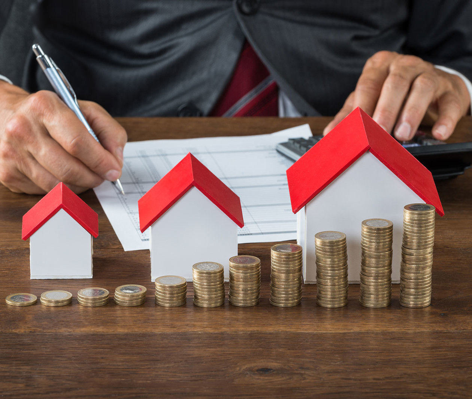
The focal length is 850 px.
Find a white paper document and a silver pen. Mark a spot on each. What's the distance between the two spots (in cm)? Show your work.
White paper document: at (228, 166), depth ~ 83.3 cm
Silver pen: at (63, 92), depth ~ 79.1 cm
Difference across the image ~ 16.6 cm
Depth difference = 83.3 - 79.1 = 4.2 cm
Distance = sqrt(difference across the image**2 + depth difference**2) = sqrt(16.6**2 + 4.2**2) = 17.1 cm
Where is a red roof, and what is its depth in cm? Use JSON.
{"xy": [350, 150], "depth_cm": 57.5}
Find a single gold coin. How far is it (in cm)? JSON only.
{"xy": [21, 299], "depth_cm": 56.1}
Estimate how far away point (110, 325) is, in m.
0.539
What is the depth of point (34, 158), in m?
0.749
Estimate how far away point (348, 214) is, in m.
0.579
